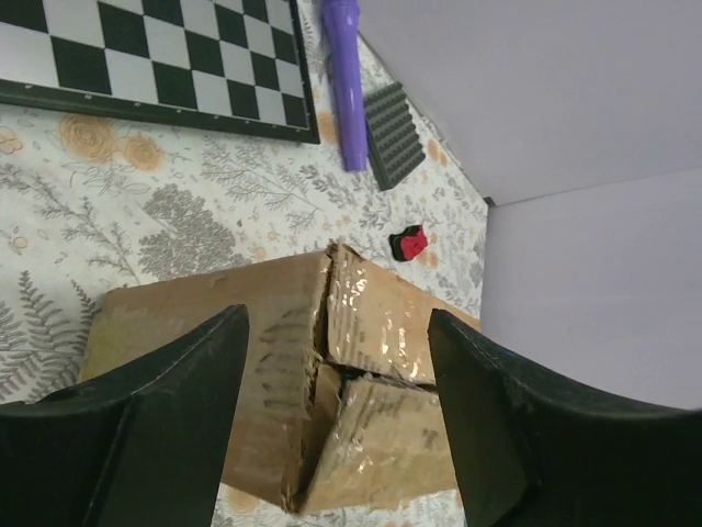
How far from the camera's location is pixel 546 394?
7.6 centimetres

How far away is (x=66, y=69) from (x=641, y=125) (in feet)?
2.68

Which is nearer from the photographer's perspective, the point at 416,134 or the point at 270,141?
the point at 270,141

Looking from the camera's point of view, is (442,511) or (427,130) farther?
(427,130)

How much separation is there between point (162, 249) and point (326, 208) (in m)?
0.22

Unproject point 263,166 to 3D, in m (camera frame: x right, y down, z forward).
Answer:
(-0.082, -0.106, 0.450)

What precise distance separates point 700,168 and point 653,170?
0.07 meters

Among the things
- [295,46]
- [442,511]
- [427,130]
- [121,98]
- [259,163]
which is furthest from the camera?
[427,130]

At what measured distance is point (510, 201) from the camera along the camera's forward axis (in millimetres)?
970

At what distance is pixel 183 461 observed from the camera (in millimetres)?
92

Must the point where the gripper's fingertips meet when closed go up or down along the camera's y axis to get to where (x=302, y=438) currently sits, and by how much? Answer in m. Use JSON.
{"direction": "down", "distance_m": 0.043}

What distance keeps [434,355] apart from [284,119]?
37.2cm

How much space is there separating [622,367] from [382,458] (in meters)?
0.70

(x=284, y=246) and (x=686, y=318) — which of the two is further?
(x=686, y=318)

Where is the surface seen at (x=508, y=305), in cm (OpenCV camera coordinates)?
(33.7, 7.8, 87.3)

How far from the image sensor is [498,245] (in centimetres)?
94.6

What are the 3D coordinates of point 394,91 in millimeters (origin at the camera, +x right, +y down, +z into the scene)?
(77, -260, 634)

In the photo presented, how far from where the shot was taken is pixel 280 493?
0.15 meters

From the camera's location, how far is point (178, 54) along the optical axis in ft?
1.18

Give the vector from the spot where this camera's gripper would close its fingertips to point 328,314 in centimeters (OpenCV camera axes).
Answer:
(-0.4, 0.1, 2.4)

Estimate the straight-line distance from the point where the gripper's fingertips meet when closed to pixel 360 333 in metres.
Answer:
0.04

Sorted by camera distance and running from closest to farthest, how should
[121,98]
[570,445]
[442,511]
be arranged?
[570,445] → [121,98] → [442,511]

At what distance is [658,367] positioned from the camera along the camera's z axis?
0.68 metres

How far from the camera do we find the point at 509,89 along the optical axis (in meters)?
0.70

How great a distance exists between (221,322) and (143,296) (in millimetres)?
168

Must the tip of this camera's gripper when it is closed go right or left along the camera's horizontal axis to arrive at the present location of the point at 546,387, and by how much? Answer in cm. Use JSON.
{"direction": "right", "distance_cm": 4.0}

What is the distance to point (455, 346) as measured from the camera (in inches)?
4.61
